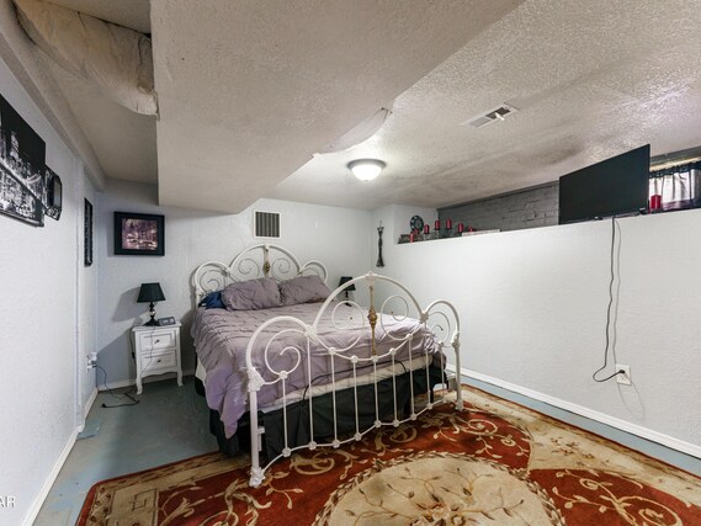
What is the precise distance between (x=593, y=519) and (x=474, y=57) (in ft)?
7.38

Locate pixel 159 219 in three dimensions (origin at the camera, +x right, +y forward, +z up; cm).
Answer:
(-213, 350, 48)

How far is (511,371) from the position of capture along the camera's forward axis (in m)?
3.04

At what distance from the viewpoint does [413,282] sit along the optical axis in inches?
168

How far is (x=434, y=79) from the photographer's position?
1.59m

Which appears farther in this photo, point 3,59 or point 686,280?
point 686,280

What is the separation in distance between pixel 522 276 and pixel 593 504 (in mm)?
1849

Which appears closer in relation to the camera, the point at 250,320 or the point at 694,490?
the point at 694,490

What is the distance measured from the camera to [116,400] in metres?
2.92

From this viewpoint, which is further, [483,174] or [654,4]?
[483,174]

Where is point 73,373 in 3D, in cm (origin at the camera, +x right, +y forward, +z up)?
(-194, 220, -78)

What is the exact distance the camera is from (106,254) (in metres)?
3.28

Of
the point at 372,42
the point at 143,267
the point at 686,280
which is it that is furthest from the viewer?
the point at 143,267

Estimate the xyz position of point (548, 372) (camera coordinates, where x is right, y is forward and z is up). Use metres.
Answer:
(1.77, 2.73, -0.98)

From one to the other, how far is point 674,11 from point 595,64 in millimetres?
322

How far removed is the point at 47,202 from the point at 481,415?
10.6 feet

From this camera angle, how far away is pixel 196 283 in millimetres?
3647

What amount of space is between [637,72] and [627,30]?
40cm

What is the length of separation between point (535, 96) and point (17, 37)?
2.38m

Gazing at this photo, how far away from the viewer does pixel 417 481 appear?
1733 millimetres

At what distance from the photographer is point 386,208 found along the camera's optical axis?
15.6ft

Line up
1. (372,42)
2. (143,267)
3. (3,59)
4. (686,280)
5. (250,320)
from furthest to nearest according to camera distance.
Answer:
(143,267) > (250,320) > (686,280) > (3,59) > (372,42)

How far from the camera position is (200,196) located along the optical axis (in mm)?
3019
